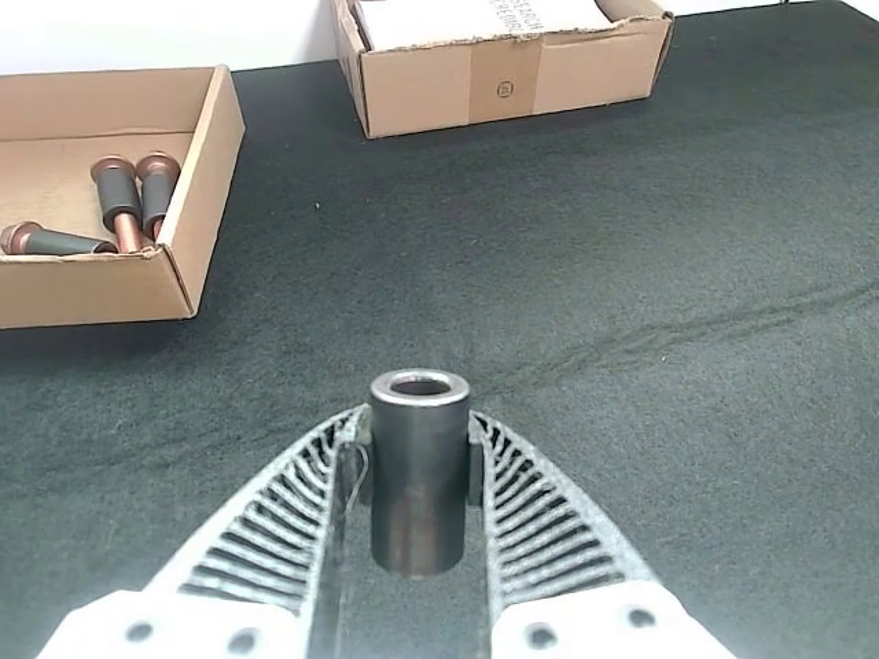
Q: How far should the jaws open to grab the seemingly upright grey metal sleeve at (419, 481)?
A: Probably around 1.8 centimetres.
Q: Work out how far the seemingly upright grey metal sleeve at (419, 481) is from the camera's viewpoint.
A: Somewhere near 11.7 centimetres.
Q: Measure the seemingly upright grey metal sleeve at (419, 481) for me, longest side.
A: 4.0 centimetres or so.
